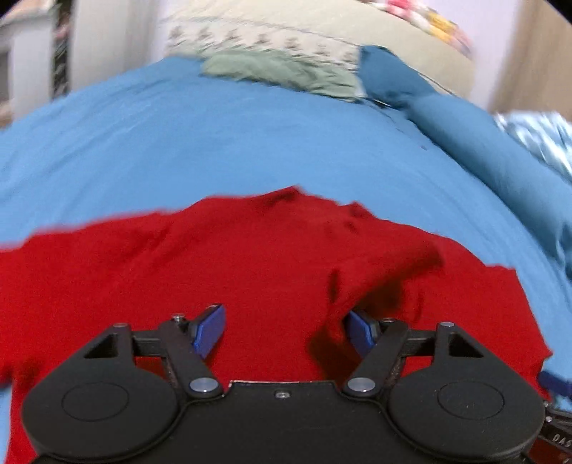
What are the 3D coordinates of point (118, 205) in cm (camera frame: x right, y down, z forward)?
(-15.0, -3.8, 21.3)

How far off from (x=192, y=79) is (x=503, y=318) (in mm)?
941

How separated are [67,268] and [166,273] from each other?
81 mm

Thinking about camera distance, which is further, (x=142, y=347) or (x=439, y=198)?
(x=439, y=198)

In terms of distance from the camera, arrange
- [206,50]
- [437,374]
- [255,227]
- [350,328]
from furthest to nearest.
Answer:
[206,50]
[255,227]
[350,328]
[437,374]

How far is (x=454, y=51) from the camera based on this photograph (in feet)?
3.32

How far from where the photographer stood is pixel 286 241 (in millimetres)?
226

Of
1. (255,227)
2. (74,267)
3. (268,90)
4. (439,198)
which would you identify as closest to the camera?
(74,267)

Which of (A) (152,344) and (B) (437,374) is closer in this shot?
(B) (437,374)

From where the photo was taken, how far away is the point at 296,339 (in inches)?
6.20

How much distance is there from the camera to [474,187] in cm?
50.5

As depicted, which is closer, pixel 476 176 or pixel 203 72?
pixel 476 176

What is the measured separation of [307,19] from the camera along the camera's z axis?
980 mm

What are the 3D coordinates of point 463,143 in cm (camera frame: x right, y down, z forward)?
(55.5, -31.2, 62.5)

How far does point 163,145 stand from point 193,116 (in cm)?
14.7

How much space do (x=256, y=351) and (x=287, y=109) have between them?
0.60m

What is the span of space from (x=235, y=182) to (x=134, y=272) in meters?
0.16

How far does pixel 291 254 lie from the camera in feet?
0.71

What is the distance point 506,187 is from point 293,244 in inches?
24.45

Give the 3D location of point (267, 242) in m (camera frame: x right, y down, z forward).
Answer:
(-0.011, -0.003, 0.220)

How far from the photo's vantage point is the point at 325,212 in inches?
10.78

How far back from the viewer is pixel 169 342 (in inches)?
3.30

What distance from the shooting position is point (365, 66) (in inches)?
41.88
